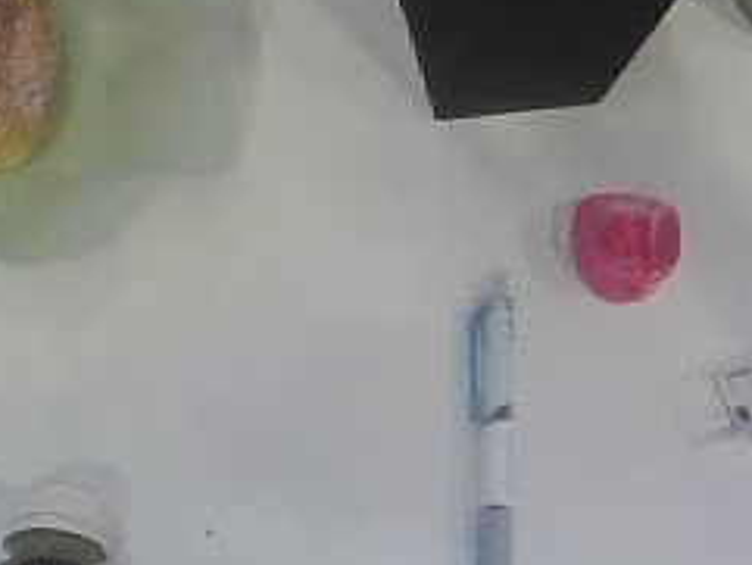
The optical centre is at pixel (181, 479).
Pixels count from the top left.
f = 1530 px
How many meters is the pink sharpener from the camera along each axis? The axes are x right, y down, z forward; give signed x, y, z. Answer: (0.163, -0.091, 0.570)
